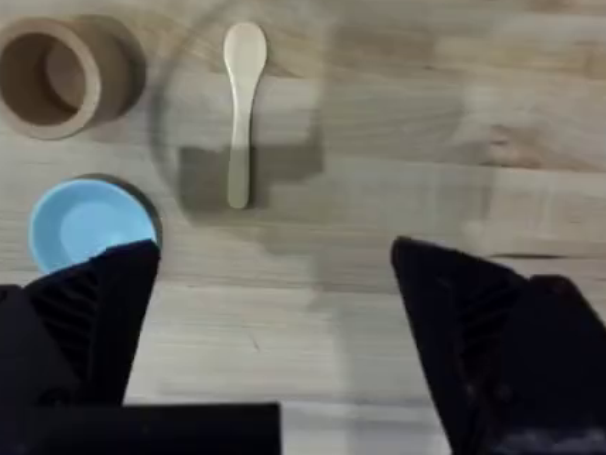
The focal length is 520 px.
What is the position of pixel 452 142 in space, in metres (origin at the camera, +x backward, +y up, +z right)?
(-0.320, 0.052, 0.090)

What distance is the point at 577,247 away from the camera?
1.139 feet

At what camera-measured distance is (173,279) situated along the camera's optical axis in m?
0.337

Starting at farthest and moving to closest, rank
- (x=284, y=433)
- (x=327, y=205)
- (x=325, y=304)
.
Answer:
(x=284, y=433)
(x=325, y=304)
(x=327, y=205)

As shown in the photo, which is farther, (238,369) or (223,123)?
(238,369)

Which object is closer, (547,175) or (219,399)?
(547,175)

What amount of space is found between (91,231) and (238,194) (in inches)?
3.79

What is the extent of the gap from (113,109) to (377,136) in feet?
0.507

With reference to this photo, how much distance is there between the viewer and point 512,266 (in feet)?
1.147

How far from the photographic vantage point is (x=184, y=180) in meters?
0.317

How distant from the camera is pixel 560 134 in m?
0.323

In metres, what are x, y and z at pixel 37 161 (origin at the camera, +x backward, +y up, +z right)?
(-0.307, 0.040, -0.163)

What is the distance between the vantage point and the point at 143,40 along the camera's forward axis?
0.952 feet

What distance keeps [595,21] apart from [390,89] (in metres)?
0.121

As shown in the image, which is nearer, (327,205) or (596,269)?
(327,205)

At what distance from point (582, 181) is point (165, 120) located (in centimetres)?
26.0

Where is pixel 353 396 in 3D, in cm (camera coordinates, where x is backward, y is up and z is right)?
(-37.5, -12.1, 3.6)

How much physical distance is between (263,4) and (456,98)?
12.6 centimetres

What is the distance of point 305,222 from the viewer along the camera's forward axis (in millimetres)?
331

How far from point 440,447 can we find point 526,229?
17.5 cm

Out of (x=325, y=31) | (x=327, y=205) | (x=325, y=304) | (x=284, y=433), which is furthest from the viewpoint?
(x=284, y=433)

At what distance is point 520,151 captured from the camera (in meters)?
0.325

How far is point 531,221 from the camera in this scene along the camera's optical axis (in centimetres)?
33.9
